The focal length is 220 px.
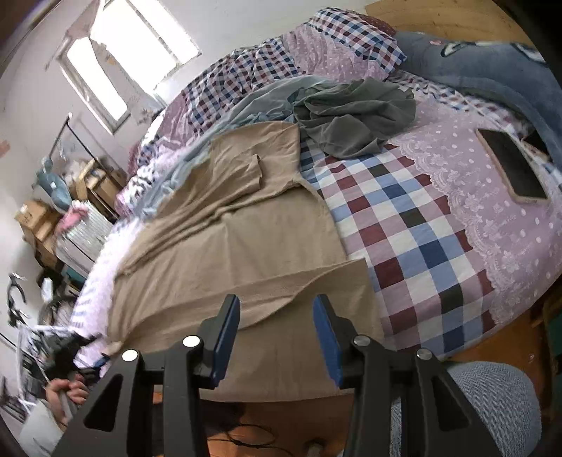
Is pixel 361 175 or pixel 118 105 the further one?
pixel 118 105

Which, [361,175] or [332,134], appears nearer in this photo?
[361,175]

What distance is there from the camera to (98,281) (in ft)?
1.906

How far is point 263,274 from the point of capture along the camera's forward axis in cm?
25.0

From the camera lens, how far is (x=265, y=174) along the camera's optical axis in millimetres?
368

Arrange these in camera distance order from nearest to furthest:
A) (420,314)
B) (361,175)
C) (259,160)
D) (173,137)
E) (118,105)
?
1. (420,314)
2. (361,175)
3. (259,160)
4. (173,137)
5. (118,105)

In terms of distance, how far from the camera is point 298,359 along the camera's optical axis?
19.4cm

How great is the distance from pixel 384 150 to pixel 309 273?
22.7 cm

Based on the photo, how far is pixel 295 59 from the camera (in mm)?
691

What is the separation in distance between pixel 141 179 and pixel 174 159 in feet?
0.705

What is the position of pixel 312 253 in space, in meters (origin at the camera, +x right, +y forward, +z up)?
(0.039, 0.241, -0.011)

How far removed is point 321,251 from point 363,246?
47 millimetres

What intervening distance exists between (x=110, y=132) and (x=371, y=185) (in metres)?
1.926

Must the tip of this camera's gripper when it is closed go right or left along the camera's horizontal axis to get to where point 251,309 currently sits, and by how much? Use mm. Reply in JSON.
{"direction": "left", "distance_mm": 29}

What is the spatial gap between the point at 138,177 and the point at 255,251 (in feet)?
3.113

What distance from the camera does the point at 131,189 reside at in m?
0.861

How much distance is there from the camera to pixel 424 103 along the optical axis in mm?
353

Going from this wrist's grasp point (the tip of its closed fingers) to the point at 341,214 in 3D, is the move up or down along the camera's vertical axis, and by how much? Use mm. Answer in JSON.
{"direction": "up", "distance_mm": 72}

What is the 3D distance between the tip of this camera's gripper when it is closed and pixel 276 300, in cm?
9.0

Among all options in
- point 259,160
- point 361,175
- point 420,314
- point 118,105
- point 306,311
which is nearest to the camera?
point 420,314

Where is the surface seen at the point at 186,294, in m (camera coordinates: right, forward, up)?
(-0.132, 0.291, -0.073)

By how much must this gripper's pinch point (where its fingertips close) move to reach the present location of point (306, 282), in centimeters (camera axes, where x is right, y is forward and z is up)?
(2.8, 8.2, -0.1)

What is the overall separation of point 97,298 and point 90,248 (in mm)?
943

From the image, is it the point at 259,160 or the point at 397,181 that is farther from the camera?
the point at 259,160

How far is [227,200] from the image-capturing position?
1.192 feet

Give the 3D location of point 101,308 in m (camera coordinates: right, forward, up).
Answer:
(-0.489, 0.436, -0.178)

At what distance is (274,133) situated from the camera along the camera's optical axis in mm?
420
